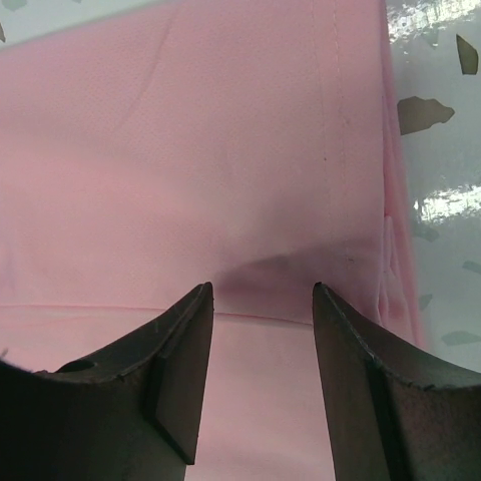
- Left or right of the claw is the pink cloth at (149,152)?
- From what I can see, left.
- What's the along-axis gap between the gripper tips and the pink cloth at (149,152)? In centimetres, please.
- 5 cm.
